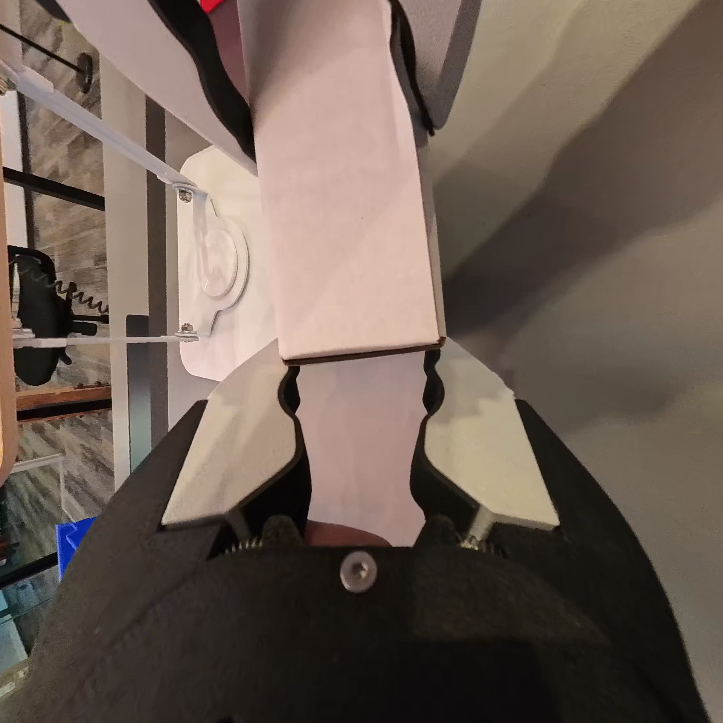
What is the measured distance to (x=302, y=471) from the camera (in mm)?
74

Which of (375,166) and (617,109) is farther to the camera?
(617,109)

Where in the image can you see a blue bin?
[74,543]

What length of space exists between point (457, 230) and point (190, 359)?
0.302 meters

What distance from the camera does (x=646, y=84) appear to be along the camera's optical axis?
128mm

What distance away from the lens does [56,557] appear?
1.232m

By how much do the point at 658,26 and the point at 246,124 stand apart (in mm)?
174

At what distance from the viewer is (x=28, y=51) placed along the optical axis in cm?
284.6

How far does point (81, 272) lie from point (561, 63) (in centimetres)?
342.2

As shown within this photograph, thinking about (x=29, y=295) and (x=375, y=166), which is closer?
(x=375, y=166)

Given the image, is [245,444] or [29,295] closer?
[245,444]

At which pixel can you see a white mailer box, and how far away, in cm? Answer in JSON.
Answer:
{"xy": [344, 234], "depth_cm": 8.5}

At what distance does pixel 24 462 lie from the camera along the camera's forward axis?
2923 mm

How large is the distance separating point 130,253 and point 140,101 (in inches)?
7.08

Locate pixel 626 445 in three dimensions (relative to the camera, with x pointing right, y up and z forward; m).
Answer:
(0.122, -0.039, 0.140)

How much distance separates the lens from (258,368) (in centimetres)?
10.3

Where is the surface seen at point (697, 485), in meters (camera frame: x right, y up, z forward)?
(0.141, -0.052, 0.127)

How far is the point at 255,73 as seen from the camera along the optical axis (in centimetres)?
9.1

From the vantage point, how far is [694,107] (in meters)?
0.121
